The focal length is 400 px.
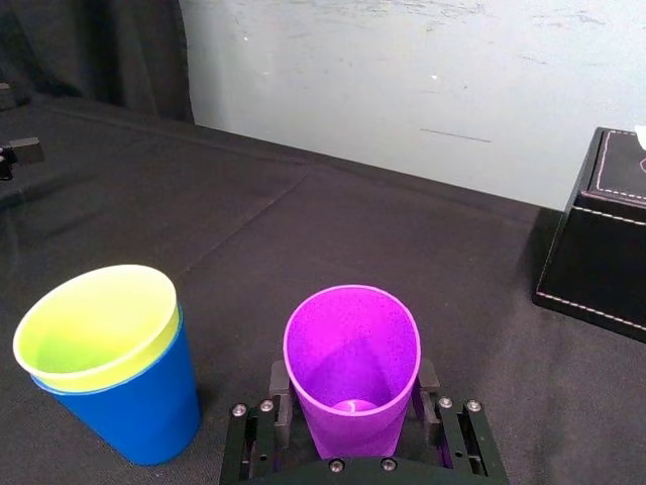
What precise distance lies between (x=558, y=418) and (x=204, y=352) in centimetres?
22.1

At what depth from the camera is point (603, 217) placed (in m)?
0.237

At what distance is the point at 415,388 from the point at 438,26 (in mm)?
603

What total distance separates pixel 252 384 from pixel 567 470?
0.585 feet

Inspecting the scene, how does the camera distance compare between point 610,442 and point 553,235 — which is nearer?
point 610,442

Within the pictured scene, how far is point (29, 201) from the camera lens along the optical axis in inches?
17.05

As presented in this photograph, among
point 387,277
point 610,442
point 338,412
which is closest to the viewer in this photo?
point 338,412

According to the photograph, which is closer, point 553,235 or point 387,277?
point 387,277

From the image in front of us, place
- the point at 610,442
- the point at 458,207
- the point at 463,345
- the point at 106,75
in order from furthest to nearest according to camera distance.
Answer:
the point at 106,75 → the point at 458,207 → the point at 463,345 → the point at 610,442

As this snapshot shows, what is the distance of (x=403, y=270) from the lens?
330 millimetres

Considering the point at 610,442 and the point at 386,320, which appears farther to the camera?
the point at 610,442

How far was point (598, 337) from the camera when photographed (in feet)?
0.884

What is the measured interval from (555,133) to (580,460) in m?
0.521

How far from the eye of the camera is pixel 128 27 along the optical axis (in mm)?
738

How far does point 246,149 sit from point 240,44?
41.2 cm

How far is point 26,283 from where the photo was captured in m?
0.327

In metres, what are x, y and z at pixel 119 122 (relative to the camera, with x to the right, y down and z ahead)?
(-0.329, -0.200, 0.626)

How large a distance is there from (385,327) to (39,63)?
0.828m

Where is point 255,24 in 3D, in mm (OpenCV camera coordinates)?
(-139, -438, 772)

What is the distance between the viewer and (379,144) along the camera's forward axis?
764mm

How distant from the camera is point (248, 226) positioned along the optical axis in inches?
15.18

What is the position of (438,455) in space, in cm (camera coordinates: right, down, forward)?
(5.9, 11.0, 21.0)

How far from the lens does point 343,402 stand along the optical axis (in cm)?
21.3
